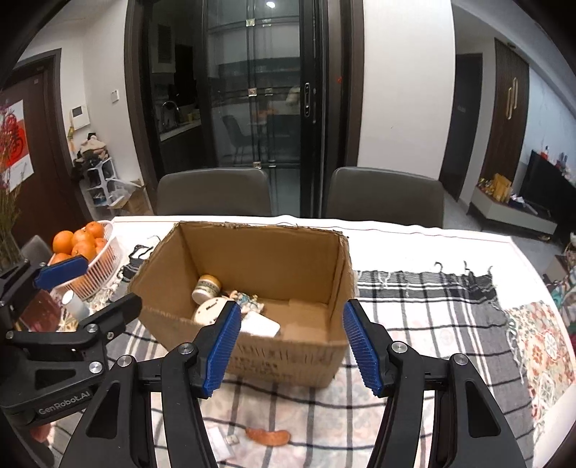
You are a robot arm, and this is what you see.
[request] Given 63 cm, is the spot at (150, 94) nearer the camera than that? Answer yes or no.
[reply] No
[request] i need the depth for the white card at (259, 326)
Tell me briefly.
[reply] Close to 30.0 cm.
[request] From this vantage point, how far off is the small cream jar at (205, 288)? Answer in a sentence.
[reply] The small cream jar at (205, 288) sits about 33.0 cm away.
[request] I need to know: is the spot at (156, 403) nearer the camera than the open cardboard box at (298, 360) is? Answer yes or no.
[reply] No
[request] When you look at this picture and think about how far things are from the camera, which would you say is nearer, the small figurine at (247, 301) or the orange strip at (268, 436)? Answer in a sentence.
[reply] I'd say the orange strip.
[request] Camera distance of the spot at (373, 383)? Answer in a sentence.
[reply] It's roughly 6.9 cm from the lens.
